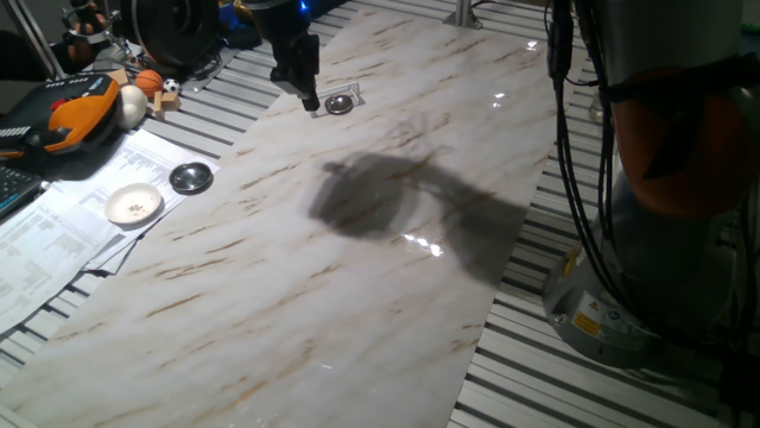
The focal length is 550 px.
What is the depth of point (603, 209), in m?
0.700
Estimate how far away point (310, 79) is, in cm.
81.9
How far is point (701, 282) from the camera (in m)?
0.674
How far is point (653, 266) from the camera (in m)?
0.656
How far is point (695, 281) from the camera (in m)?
0.665
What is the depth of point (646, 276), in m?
0.661
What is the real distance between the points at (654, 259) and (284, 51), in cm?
54.4
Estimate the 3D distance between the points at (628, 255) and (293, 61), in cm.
50.9
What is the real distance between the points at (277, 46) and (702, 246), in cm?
59.6
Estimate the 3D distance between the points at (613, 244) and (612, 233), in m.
0.014
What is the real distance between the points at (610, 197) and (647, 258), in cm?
8.8
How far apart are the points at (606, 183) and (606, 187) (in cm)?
0.6
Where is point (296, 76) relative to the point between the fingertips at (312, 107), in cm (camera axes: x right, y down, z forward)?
-1.7, -3.4, -5.5
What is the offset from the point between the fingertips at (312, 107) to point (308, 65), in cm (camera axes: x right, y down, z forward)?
-0.2, -5.3, -4.3
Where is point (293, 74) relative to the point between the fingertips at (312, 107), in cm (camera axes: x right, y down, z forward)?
-2.1, -3.7, -5.6
